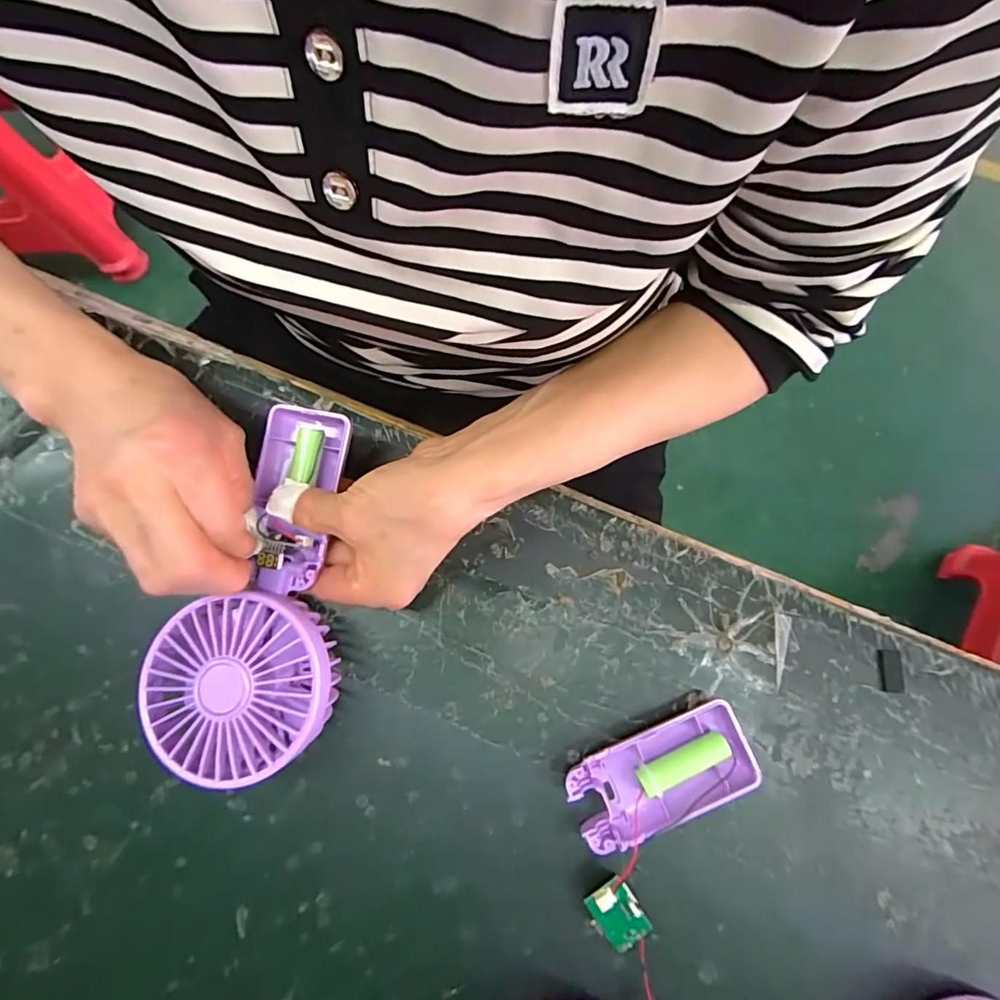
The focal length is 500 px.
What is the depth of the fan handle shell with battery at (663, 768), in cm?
25.8
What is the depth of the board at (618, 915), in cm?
23.7
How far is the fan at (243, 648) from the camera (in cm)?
24.9
